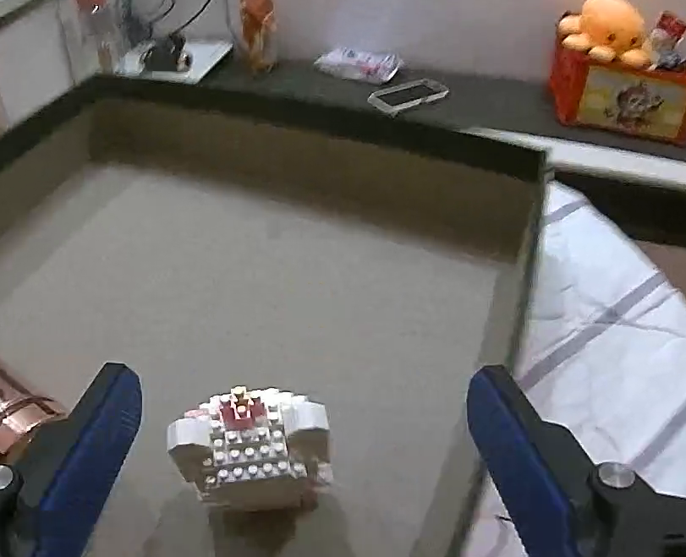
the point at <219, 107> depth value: 27.6 cm
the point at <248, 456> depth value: 12.8 cm
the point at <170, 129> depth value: 29.3 cm
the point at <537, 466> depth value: 8.0 cm
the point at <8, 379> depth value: 15.0 cm
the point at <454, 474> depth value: 17.4 cm
